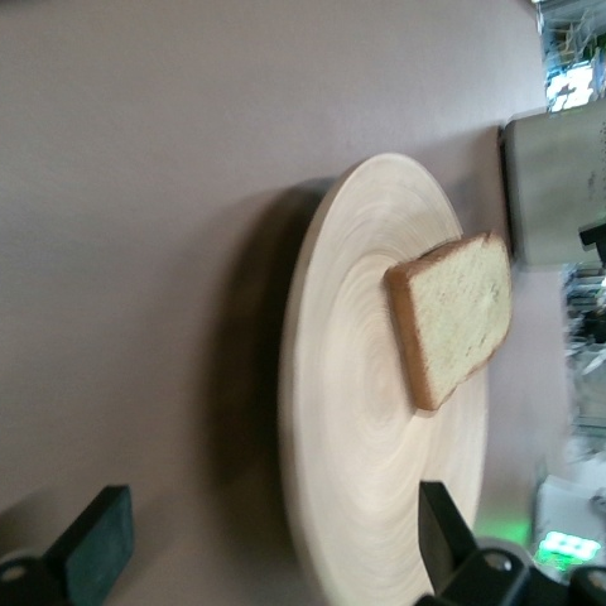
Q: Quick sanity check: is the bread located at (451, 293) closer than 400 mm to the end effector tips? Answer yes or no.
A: yes
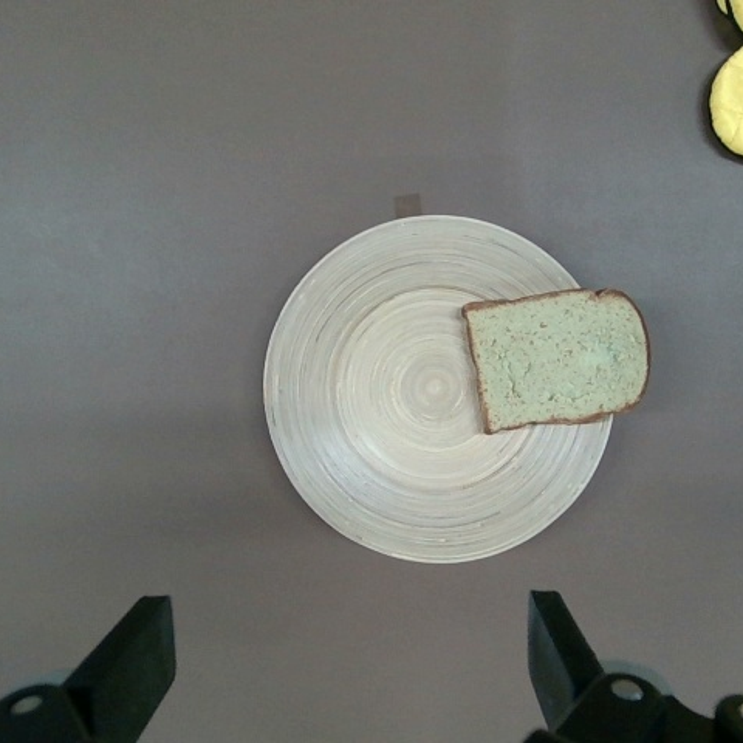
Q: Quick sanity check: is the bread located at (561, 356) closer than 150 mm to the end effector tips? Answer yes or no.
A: no
